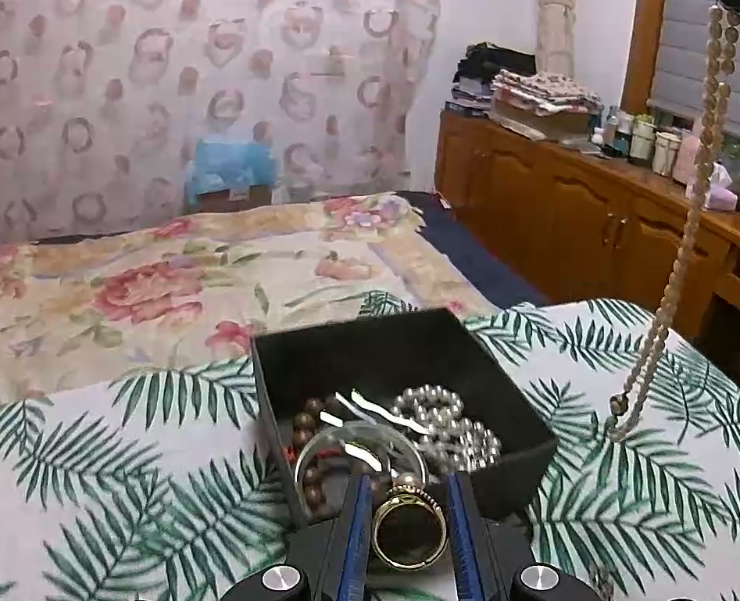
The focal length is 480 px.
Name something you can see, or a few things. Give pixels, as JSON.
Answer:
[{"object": "black box", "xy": [512, 452]}, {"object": "gold ring", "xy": [409, 529]}, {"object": "hanging bead necklace", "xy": [692, 208]}]

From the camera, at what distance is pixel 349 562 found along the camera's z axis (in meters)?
0.08

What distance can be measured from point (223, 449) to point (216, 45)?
1.92 metres

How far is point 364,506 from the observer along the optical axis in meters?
0.10

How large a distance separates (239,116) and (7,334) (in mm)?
1377

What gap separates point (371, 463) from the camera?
0.25 metres

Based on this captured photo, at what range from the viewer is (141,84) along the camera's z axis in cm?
165.4

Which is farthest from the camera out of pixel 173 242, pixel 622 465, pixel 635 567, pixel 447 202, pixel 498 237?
pixel 447 202

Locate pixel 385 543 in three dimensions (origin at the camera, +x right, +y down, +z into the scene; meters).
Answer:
(0.003, 0.063, 0.115)

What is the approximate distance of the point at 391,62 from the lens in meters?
1.97

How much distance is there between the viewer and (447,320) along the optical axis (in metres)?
0.31

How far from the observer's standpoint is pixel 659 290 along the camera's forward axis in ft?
4.01

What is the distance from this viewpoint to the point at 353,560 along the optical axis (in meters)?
0.08

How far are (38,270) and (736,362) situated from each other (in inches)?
84.08

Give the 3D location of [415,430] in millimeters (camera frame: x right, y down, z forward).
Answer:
(26, 75, 270)

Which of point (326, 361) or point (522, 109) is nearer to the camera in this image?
point (326, 361)

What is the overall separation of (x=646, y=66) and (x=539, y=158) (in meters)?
0.66

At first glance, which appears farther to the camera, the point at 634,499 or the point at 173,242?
the point at 173,242
